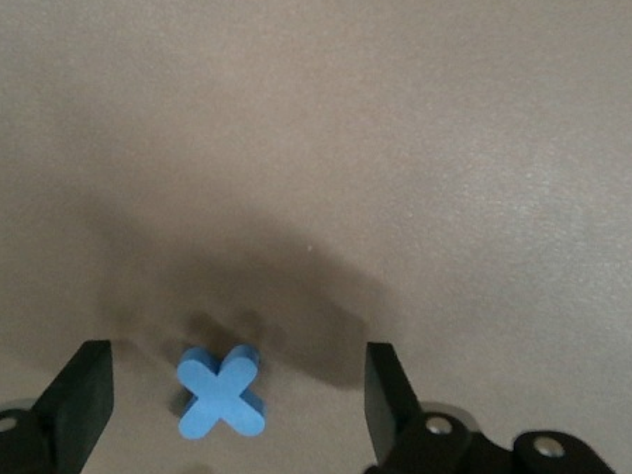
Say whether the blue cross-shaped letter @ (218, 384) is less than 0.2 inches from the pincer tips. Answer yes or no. No.
